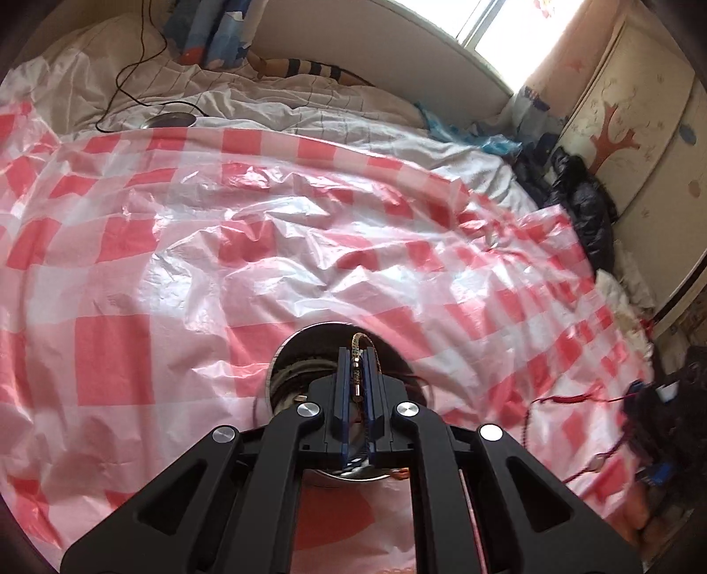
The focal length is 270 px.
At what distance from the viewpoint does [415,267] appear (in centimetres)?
32.5

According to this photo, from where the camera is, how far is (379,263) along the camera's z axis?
11.70 inches

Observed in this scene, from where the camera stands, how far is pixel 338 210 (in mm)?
322

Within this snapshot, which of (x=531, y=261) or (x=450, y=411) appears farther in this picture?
(x=531, y=261)

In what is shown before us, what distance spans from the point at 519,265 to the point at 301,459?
53.2 cm

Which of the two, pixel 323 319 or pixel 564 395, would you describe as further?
pixel 564 395

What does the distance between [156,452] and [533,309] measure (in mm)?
478

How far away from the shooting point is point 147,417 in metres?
0.111

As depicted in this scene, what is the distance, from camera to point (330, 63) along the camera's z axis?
673 millimetres

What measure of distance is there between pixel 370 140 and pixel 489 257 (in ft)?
1.151

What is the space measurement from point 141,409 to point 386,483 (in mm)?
161

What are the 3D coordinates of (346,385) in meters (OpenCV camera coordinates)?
(-0.002, 0.034, 0.091)

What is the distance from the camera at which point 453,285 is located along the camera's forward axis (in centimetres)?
32.8

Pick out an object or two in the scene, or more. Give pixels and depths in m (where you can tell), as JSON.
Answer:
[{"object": "metal tin", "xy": [283, 358], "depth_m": 0.147}, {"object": "red-and-white checked plastic sheet", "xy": [176, 282], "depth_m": 0.163}, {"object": "thin gold chain", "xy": [357, 349]}]

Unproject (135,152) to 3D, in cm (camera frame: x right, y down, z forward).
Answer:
(-28.4, -17.9, 24.0)

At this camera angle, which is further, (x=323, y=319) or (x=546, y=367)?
(x=546, y=367)

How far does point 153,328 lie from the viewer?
13.3 cm

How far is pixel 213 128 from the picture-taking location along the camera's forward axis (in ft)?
1.013
